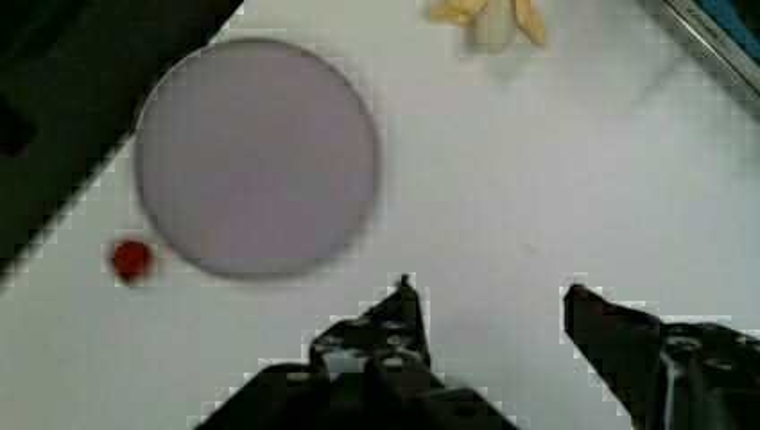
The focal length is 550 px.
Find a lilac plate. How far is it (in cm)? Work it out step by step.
Position in the image: (259, 156)
Opposite edges: (135, 158), (379, 158)
Span in the image = 379 - 135 = 244 px
True span: about 20.8 cm
Distance = focal length * true span / span in the image = 550 * 20.8 / 244 = 46.9 cm
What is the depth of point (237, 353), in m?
0.48
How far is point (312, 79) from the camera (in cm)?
48.1
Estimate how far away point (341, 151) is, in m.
0.48
